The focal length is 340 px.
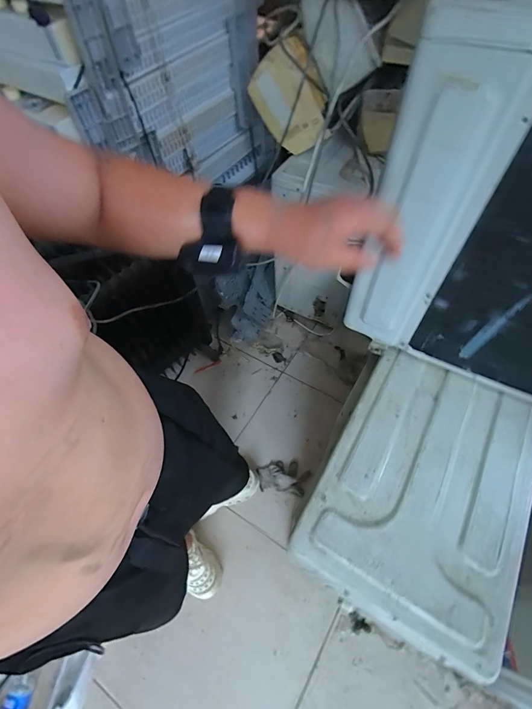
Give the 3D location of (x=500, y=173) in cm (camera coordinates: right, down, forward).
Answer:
(29.7, -22.9, 42.8)

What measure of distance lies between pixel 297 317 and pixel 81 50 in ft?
3.792

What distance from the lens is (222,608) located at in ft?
3.462

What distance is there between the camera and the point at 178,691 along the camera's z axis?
3.166ft

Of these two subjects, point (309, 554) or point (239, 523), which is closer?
point (309, 554)

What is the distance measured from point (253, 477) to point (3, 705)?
889 millimetres

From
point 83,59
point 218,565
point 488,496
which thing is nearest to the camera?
point 488,496

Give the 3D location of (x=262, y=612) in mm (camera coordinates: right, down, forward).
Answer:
(-10, 798, 1041)

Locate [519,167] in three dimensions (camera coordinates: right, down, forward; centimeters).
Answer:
(31.1, -22.9, 41.3)

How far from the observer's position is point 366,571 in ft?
1.763

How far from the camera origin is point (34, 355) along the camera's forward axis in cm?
19.7

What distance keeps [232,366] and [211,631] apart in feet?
3.055

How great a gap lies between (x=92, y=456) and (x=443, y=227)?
1.796ft

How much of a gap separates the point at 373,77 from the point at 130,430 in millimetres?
1247

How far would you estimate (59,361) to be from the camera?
0.213m

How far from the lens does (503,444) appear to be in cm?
61.8

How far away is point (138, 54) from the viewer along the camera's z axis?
803 mm

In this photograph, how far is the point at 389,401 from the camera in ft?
2.283

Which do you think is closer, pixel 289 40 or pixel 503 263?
pixel 503 263

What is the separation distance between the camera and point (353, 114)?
1069 mm

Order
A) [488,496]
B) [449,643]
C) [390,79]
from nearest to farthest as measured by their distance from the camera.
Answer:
[449,643], [488,496], [390,79]

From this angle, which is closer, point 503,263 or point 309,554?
point 503,263

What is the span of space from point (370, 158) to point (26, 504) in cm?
130.7
